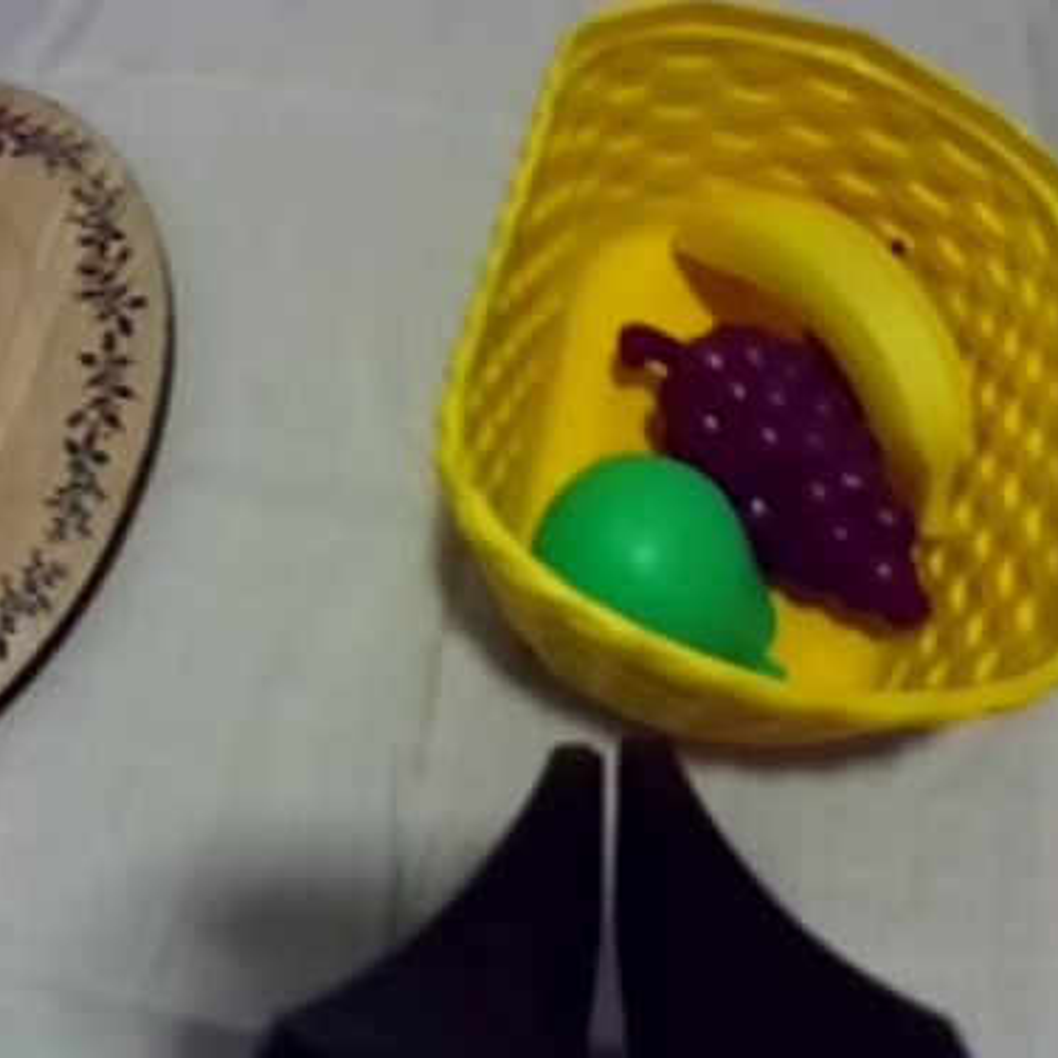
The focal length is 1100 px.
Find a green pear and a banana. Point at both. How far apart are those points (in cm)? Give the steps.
Green pear: at (651, 550), depth ≈ 28.8 cm
Banana: at (845, 308), depth ≈ 32.1 cm
Gap across the image ≈ 9.3 cm
Depth gap = 32.1 − 28.8 = 3.3 cm
Straight-line distance = √(gap across the image² + depth gap²) = √(9.3² + 3.3²) = 9.9 cm
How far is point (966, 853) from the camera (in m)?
0.34
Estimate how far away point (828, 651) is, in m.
0.34
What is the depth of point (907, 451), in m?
0.33
